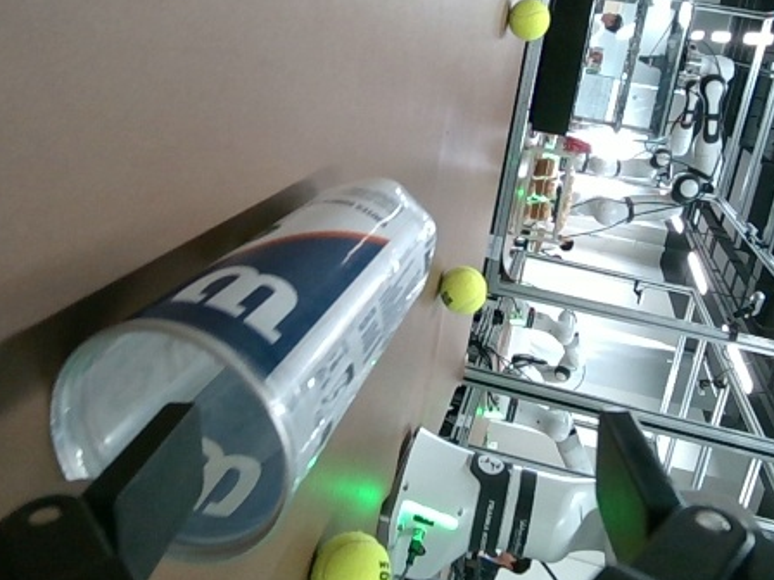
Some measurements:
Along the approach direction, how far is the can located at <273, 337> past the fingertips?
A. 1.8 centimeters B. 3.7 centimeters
B
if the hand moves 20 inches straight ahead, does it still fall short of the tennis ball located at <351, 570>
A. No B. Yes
A
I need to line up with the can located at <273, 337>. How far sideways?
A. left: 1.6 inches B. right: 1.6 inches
A
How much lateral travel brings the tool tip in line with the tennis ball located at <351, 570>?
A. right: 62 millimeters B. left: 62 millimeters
B
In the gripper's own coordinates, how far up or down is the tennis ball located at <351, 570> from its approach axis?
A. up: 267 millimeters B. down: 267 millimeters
B
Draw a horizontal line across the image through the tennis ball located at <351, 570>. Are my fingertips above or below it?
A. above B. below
A
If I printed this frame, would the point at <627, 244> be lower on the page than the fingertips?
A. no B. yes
A
